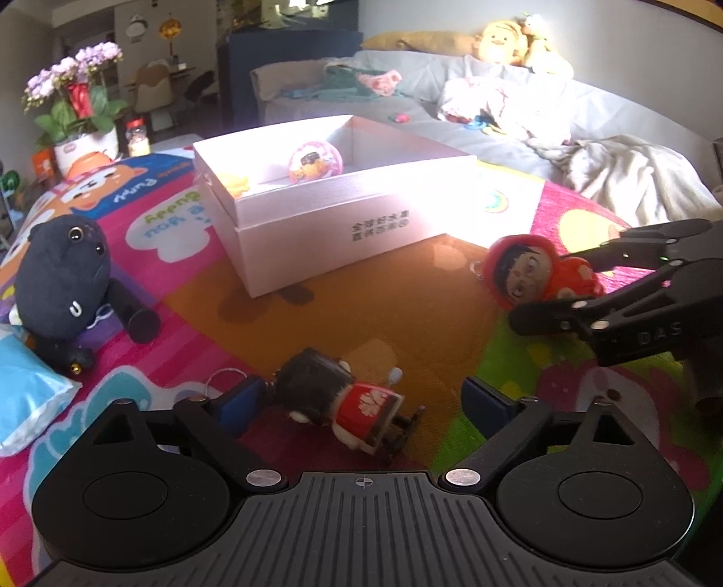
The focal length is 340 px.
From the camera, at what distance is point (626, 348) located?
104 mm

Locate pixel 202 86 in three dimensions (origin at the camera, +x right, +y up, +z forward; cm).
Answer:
(-181.6, 240.0, 297.7)

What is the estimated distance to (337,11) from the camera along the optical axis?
71.12 inches

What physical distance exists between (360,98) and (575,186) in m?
1.04

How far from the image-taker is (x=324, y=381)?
0.13 metres

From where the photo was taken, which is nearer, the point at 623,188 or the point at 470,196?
the point at 470,196

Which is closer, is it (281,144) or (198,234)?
(198,234)

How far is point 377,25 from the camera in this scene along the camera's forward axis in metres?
1.73

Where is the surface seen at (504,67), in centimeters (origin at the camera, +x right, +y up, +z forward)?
(59.0, 96.0, 107.5)

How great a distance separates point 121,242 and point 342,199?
0.23 m

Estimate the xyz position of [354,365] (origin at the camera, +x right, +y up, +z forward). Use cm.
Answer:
(-0.4, -3.4, 17.0)

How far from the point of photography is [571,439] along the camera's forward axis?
0.259 feet

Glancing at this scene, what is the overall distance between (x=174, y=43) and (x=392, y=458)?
5692 mm

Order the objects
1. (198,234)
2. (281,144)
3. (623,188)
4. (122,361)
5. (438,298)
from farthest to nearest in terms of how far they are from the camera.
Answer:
(623,188) → (281,144) → (198,234) → (438,298) → (122,361)

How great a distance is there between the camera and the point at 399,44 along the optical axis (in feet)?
4.83

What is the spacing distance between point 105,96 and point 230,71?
3.677 ft

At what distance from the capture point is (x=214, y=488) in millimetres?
54

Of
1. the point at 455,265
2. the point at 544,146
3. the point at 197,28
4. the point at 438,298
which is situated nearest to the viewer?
the point at 438,298

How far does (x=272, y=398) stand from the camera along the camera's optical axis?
140mm

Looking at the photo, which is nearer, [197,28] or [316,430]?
[316,430]

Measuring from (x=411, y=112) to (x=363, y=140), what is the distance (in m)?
0.98

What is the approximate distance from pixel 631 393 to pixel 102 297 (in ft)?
1.10

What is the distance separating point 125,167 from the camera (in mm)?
387
